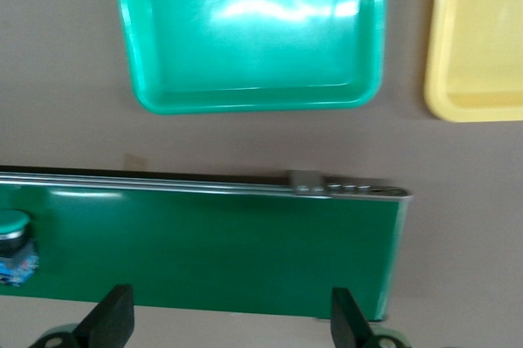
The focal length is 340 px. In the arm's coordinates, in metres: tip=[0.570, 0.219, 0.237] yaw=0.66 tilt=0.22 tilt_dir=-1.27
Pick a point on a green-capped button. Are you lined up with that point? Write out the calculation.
Green-capped button: at (4, 221)
Going straight down, the gripper lands at: (262, 158)
Error right in the picture ≈ -0.265 m
Error up in the picture ≈ -0.049 m
Picture right, in the arm's axes = (cos(yaw), sin(yaw)) = (cos(0.66), sin(0.66)) = (0.790, 0.613)
Picture up, in the arm's axes = (-sin(yaw), cos(yaw)) = (-0.613, 0.790)
Move = error right · picture right + error up · picture up = -0.265 · (0.790, 0.613) + (-0.049) · (-0.613, 0.790) = (-0.179, -0.201) m
Target = tip + move = (0.570, 0.219) + (-0.179, -0.201) = (0.391, 0.018) m
Distance to move = √((-0.179)² + (-0.201)²) = 0.269 m
Lined up (within 0.02 m)? 0.269 ≥ 0.02, so no
